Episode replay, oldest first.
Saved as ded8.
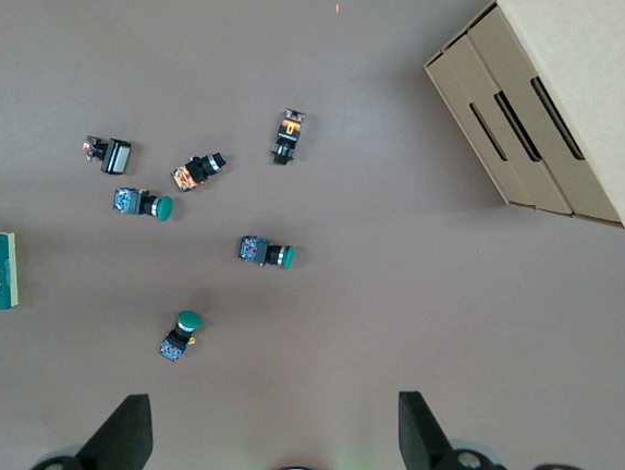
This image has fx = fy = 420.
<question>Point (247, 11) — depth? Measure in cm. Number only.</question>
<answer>59.9</answer>
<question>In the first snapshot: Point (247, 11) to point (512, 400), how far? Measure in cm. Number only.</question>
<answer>73.5</answer>
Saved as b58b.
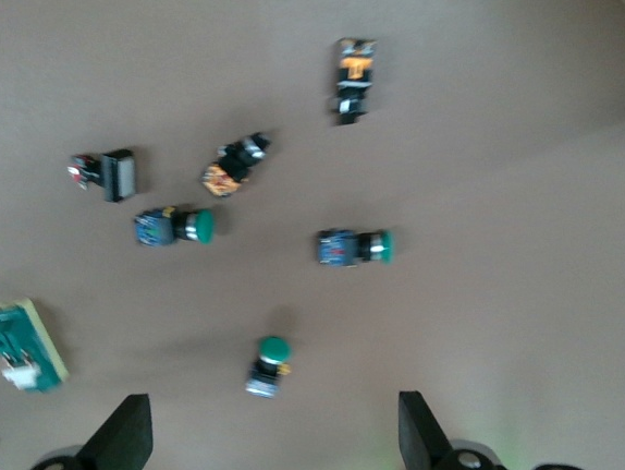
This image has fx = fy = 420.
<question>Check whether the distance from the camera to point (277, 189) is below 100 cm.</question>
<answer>Yes</answer>
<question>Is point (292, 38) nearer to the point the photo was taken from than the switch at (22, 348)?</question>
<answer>Yes</answer>
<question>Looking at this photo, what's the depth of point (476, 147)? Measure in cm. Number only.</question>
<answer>44.7</answer>
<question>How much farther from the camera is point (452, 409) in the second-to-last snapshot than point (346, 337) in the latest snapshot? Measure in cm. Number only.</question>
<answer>16.2</answer>
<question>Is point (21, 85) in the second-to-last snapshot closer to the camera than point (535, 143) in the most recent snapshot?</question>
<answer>No</answer>
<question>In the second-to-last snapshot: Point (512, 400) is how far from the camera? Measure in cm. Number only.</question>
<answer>69.7</answer>
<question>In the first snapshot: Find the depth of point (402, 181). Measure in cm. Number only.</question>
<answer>63.8</answer>
